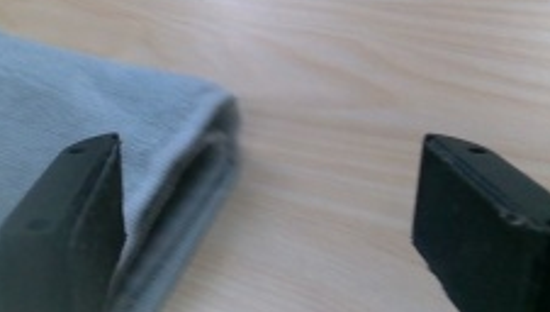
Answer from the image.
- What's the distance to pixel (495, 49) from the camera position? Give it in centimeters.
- Pixel (495, 49) sits about 20.4cm away.
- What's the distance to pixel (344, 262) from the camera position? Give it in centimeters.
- Pixel (344, 262) sits about 16.2cm away.
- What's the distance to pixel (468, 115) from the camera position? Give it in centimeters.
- Pixel (468, 115) sits about 18.8cm away.
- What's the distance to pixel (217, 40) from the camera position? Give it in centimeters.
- Pixel (217, 40) sits about 23.6cm away.
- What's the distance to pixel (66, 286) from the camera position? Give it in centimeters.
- Pixel (66, 286) sits about 6.5cm away.
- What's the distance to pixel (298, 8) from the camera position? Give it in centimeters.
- Pixel (298, 8) sits about 23.9cm away.
